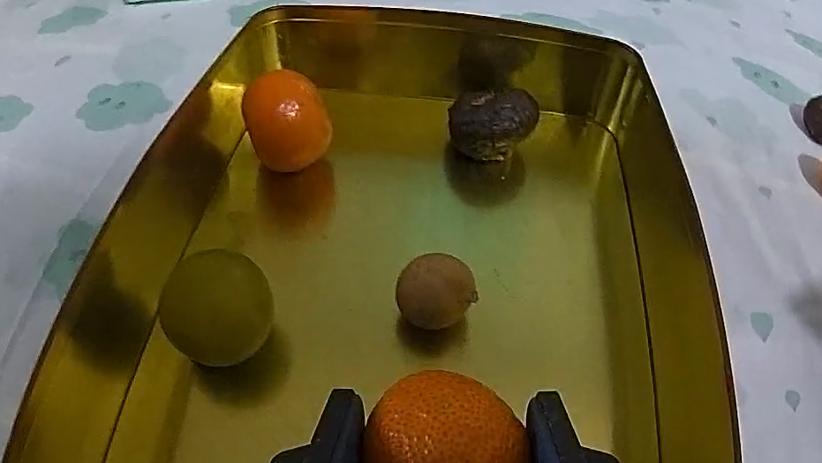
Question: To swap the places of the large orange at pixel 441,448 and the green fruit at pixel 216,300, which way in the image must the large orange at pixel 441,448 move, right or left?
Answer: left

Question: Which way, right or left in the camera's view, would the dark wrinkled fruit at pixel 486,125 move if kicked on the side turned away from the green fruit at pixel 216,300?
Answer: left

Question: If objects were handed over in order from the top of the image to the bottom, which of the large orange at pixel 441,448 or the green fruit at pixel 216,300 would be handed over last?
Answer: the large orange

